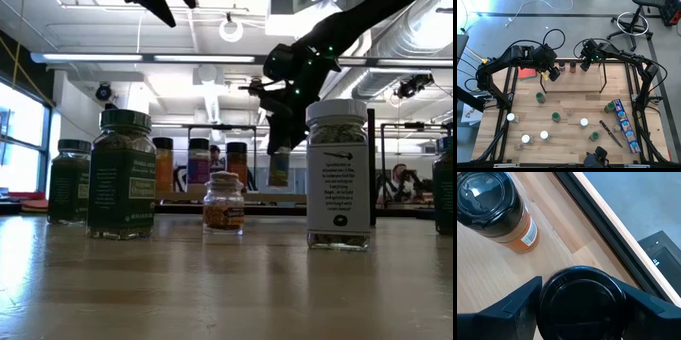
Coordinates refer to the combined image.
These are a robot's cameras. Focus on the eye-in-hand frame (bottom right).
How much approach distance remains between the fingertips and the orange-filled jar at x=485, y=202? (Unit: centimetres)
0.6

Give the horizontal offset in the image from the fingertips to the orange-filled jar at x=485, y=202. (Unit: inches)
2.3 to the left

